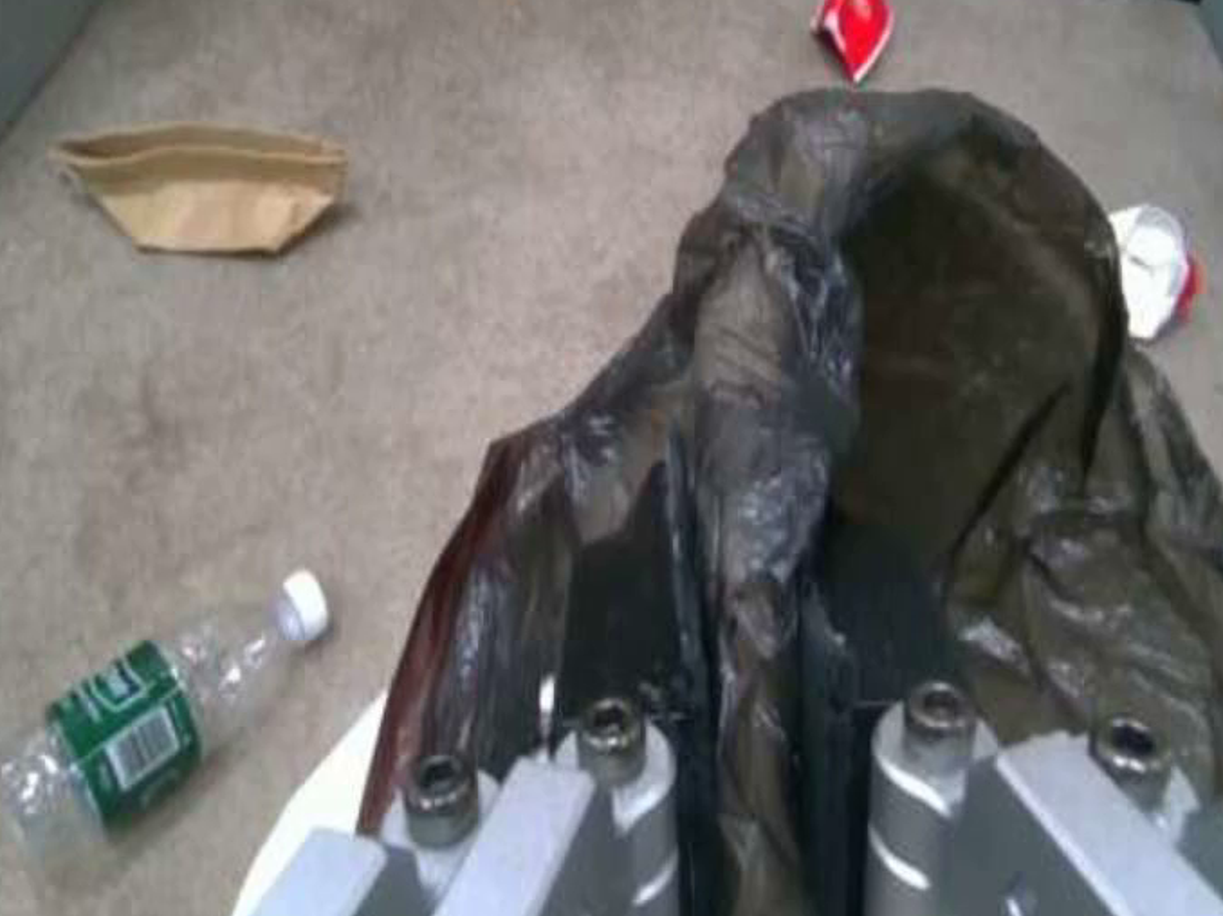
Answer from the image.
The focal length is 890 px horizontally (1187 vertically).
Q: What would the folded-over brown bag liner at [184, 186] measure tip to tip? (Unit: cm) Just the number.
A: 20.2
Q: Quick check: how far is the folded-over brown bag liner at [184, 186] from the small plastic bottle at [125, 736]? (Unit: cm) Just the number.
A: 40.7
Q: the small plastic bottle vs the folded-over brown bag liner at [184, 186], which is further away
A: folded-over brown bag liner
